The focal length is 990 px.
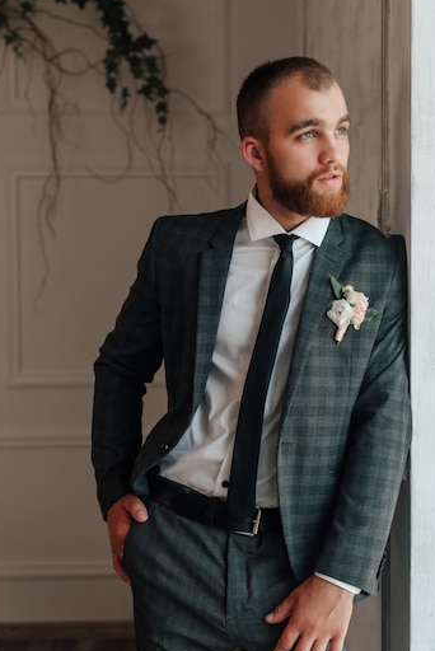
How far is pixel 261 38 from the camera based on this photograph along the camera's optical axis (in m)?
3.42

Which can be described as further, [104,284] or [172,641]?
[104,284]

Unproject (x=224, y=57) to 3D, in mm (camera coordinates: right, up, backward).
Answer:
(24, 927, -3419)

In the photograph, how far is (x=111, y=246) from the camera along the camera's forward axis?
11.4ft

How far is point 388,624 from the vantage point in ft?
6.07

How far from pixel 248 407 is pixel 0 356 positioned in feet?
6.67

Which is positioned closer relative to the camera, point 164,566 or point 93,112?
point 164,566

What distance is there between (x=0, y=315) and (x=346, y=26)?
173 centimetres

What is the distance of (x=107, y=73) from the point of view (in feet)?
11.0

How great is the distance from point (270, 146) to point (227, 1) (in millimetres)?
2003

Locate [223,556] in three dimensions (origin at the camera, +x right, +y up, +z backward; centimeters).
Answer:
(1, -38, -166)

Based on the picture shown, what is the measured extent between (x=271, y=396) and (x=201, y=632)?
0.43 metres

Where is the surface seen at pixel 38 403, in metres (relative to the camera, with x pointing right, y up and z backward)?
(-0.63, -0.27, -3.50)

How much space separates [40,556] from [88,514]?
0.77 ft

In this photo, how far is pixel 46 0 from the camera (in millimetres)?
3410

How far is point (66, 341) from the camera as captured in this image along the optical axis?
3.49 metres

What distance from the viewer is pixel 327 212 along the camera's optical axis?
5.14 feet

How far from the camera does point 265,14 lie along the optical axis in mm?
3418

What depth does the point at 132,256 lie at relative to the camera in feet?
11.4

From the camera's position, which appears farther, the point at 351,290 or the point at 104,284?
the point at 104,284

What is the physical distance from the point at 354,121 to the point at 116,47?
4.50ft
